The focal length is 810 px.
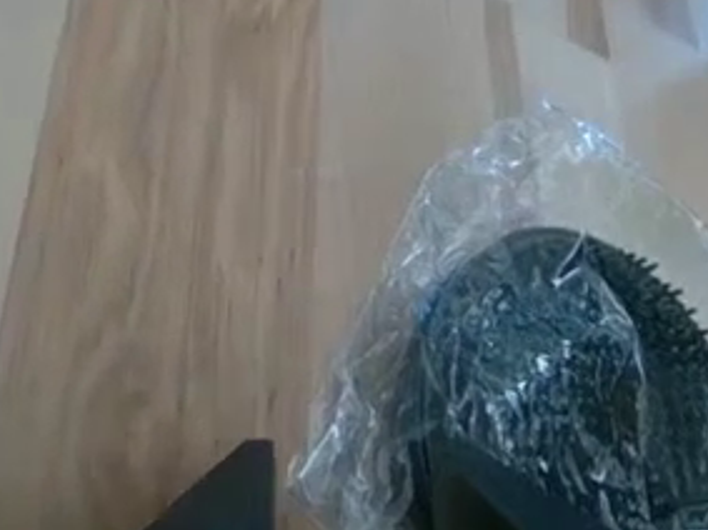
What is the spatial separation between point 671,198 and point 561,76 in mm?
36

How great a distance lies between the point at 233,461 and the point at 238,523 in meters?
0.02

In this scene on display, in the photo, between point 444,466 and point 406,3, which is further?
point 406,3

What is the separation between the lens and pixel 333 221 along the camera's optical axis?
12.2 centimetres

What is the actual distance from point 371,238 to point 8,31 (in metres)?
0.06

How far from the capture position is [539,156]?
15.8 cm

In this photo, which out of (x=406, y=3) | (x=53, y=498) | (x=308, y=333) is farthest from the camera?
(x=406, y=3)

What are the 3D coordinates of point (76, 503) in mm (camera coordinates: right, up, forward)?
(-30, -26, 84)

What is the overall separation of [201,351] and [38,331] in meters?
0.02

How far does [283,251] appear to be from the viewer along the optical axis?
11.3cm

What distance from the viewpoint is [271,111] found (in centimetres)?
12.3

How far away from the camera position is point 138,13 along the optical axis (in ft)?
0.38

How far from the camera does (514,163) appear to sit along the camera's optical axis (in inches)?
6.02

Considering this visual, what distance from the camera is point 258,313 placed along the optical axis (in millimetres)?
107

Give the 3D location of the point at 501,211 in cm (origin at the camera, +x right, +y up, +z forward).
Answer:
(2.6, 0.9, 14.6)

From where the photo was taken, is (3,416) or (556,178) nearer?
(3,416)

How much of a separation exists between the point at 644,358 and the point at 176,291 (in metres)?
0.08

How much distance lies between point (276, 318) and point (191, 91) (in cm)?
3.5

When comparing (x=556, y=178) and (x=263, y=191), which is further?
(x=556, y=178)

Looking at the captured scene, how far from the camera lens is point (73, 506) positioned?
8.4cm

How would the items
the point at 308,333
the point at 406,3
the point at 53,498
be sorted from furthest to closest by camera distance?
the point at 406,3
the point at 308,333
the point at 53,498

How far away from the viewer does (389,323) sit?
0.12 meters

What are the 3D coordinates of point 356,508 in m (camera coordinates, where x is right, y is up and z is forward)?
(0.000, -0.032, 0.104)
